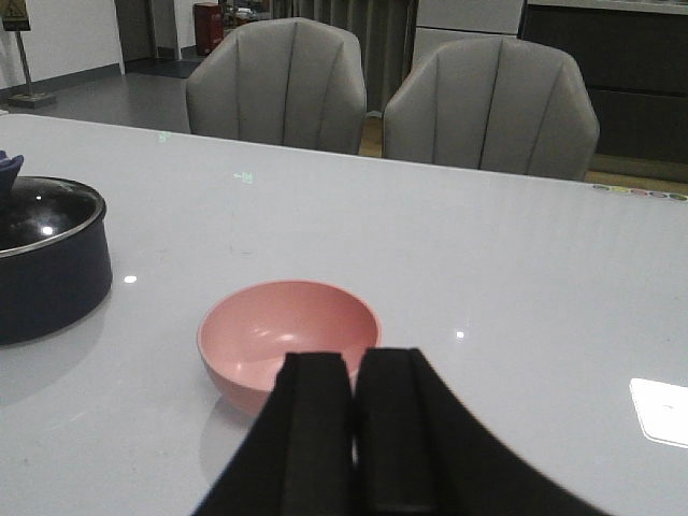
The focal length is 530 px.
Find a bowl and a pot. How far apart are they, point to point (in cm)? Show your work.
Bowl: at (266, 321), depth ~ 44.0 cm
Pot: at (56, 273), depth ~ 43.8 cm
Gap in the image plane ~ 17.6 cm
Depth gap = 44.0 - 43.8 = 0.2 cm
Straight-line distance = sqrt(gap in the image plane**2 + depth gap**2) = sqrt(17.6**2 + 0.2**2) = 17.6 cm
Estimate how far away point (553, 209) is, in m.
0.764
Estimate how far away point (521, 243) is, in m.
0.662
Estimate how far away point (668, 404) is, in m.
0.423
